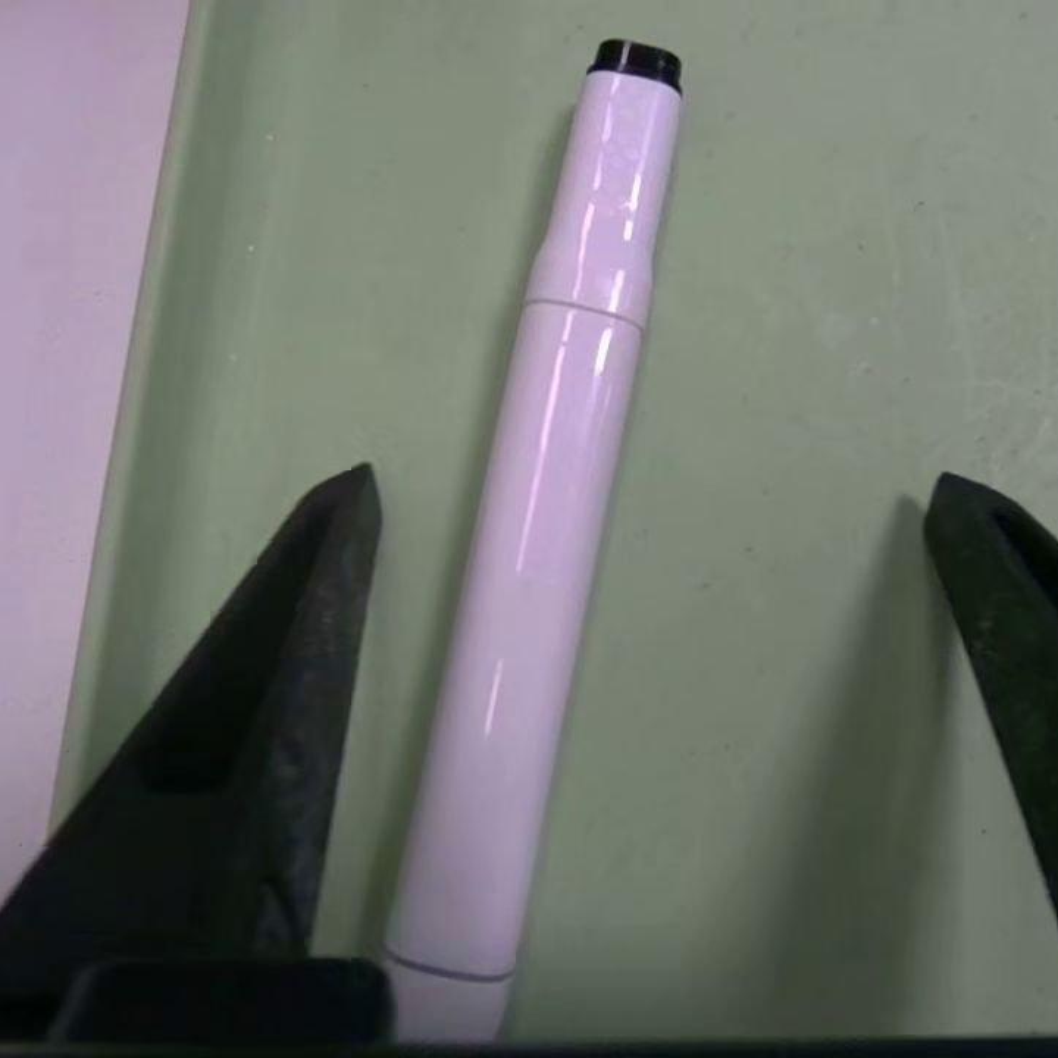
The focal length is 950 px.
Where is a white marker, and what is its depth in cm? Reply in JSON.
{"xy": [451, 942], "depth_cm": 11.2}
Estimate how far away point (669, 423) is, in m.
0.130
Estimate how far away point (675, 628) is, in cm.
12.8
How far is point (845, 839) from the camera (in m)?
0.126
